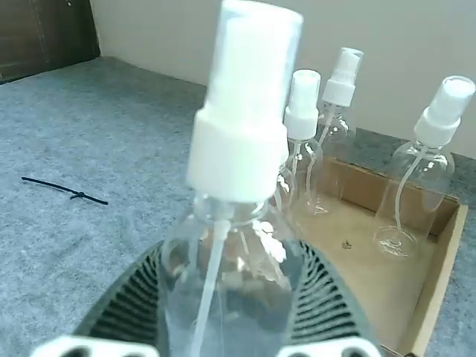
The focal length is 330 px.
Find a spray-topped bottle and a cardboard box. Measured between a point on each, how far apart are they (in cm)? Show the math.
Spray-topped bottle: pixel (336, 129), depth ~ 26.9 cm
Cardboard box: pixel (399, 293), depth ~ 24.6 cm
Offset across the image ~ 12.9 cm
Depth offset = 26.9 - 24.6 = 2.3 cm
Straight-line distance = sqrt(offset across the image**2 + depth offset**2) = sqrt(12.9**2 + 2.3**2) = 13.1 cm
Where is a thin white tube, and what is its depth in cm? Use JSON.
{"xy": [222, 226], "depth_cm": 9.1}
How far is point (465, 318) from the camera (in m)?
0.231
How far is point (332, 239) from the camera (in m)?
0.289
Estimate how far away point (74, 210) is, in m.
0.314
